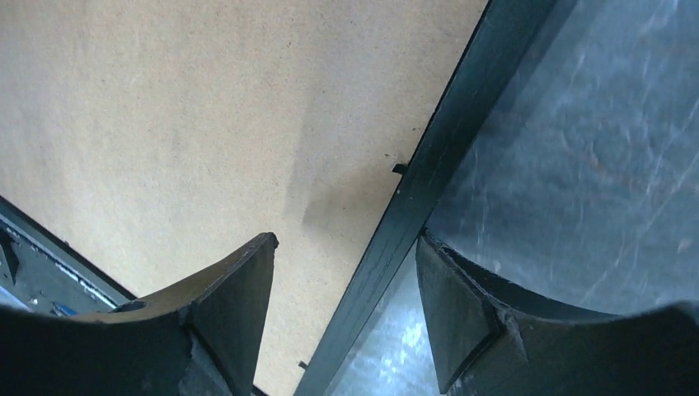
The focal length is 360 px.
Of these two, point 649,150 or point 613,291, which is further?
point 613,291

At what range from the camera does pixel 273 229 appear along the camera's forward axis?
0.185 meters

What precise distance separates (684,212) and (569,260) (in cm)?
3.6

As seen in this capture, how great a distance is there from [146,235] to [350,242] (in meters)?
0.154

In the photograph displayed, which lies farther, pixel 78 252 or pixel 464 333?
pixel 78 252

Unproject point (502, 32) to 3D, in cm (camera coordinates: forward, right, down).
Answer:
(10.9, 4.8, -5.1)

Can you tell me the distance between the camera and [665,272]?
119 mm

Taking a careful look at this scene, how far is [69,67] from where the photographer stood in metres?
0.201

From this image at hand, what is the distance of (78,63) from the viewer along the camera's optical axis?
19.7cm

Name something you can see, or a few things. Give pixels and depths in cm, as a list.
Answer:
- rail (446, 148): 13.1 cm

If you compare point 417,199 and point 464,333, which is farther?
point 417,199

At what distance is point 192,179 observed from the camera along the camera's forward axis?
19.6cm

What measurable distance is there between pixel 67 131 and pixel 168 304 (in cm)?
22.0

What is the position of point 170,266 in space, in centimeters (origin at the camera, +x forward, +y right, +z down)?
(24.2, -12.1, 4.5)

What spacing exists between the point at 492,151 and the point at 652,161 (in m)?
0.046

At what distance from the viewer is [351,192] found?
15.6cm

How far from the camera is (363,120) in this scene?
14.0 centimetres

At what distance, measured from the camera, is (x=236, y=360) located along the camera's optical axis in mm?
97
